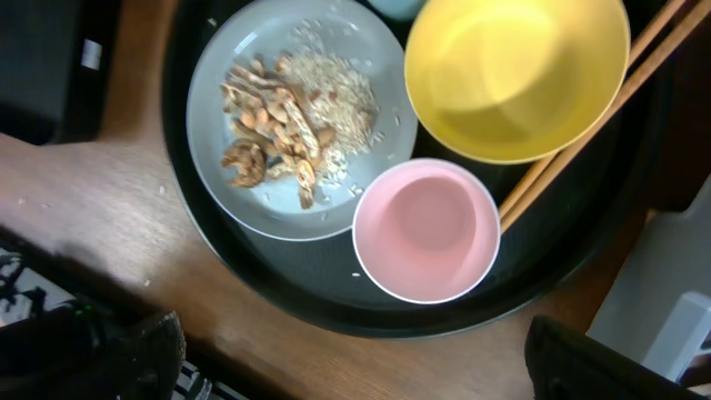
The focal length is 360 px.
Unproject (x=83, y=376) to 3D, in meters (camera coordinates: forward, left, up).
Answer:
(0.062, 0.047, -0.031)

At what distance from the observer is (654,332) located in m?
0.193

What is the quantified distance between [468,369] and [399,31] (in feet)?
0.849

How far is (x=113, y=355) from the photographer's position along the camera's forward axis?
6.9 cm

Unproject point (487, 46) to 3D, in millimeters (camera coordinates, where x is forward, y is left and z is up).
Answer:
(249, -94, 106)

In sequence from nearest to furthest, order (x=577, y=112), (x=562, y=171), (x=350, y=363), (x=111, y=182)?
(x=577, y=112) < (x=562, y=171) < (x=350, y=363) < (x=111, y=182)

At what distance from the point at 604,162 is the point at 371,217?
0.163 metres

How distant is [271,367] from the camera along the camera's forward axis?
12.52 inches

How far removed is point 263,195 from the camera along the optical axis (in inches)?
11.84

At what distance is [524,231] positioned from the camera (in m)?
0.254

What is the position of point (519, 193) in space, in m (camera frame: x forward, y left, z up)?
(0.240, -0.111, 0.003)

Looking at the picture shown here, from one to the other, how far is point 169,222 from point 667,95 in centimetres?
39.1

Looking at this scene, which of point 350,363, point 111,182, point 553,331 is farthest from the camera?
point 111,182

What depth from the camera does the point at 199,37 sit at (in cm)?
30.9

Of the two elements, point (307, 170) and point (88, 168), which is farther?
point (88, 168)

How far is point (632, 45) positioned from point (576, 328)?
188 millimetres

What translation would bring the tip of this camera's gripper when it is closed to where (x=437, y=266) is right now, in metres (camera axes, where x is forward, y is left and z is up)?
(0.146, -0.057, -0.010)

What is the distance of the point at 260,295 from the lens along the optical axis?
0.293 metres

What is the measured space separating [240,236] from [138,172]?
0.413ft

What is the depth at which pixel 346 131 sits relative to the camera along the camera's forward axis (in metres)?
0.273

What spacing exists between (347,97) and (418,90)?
0.060 m

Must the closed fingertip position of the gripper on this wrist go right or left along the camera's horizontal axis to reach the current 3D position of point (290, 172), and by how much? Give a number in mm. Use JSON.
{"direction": "left", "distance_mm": 49}

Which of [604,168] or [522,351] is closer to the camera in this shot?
[604,168]

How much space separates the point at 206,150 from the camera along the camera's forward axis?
0.984 feet

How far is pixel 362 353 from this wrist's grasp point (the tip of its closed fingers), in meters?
0.221

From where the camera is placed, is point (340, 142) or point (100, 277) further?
point (100, 277)

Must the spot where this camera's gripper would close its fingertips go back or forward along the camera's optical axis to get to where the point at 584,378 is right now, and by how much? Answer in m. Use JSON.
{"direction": "back", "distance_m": 0.023}
